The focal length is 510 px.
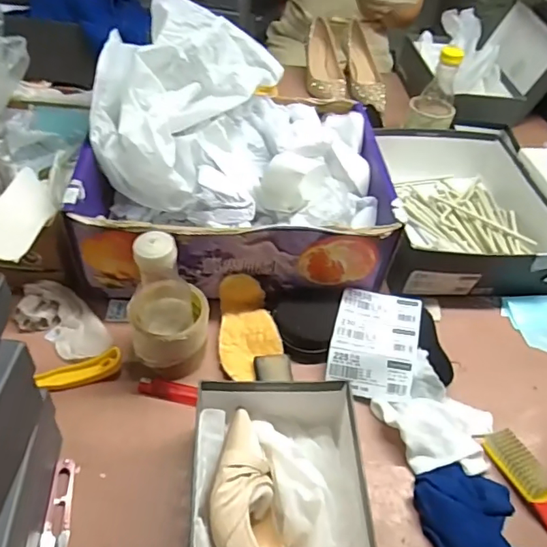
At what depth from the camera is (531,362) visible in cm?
65.7

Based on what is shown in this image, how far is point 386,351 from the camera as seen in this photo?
61.0 centimetres

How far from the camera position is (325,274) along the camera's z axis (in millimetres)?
665

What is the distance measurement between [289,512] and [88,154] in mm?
489

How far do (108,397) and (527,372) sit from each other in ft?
1.688

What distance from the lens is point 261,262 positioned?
64.5 cm

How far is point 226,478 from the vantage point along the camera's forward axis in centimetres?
45.0

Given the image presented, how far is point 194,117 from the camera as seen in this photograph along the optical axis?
669mm

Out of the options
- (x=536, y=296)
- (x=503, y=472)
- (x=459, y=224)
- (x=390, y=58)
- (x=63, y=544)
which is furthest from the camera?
(x=390, y=58)

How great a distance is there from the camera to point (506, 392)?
637 mm

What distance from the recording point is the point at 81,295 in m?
0.668

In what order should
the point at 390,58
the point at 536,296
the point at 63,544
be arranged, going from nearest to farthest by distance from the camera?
the point at 63,544
the point at 536,296
the point at 390,58

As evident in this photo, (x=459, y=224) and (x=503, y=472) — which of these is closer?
(x=503, y=472)

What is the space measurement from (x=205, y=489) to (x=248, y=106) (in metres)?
0.528

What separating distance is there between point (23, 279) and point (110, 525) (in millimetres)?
328

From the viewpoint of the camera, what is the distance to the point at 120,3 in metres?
0.859

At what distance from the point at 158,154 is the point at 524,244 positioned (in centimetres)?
55.8

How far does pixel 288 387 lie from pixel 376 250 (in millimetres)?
216

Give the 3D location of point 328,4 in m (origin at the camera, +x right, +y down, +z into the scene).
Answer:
(0.140, -0.682, 1.297)

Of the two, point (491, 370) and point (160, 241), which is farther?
point (491, 370)

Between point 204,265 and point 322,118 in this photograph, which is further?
point 322,118

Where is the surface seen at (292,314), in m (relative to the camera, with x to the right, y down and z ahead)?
(0.024, 0.052, 0.651)

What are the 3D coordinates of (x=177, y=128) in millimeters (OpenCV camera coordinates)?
(-124, -188, 664)
